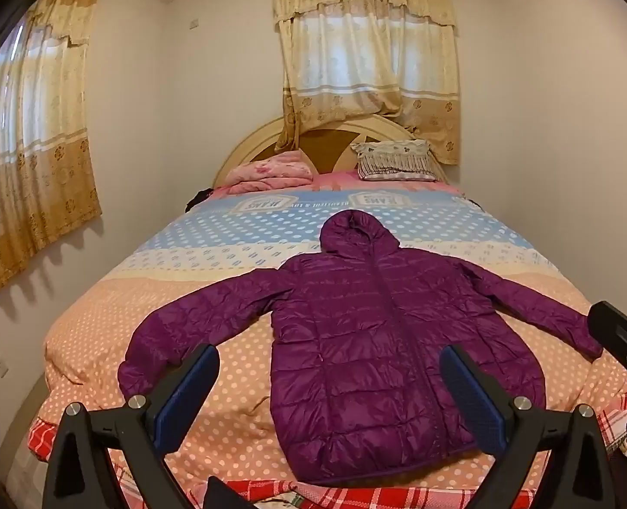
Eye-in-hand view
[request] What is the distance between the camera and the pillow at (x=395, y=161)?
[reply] 174.3 centimetres
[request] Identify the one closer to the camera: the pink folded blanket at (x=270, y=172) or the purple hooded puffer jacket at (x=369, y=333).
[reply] the purple hooded puffer jacket
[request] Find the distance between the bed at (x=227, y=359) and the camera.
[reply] 42.2 centimetres
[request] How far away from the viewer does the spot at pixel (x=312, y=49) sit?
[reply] 160.9 centimetres
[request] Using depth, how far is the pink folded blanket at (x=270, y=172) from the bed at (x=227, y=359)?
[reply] 141.9 centimetres
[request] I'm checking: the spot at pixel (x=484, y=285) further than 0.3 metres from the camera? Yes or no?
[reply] yes
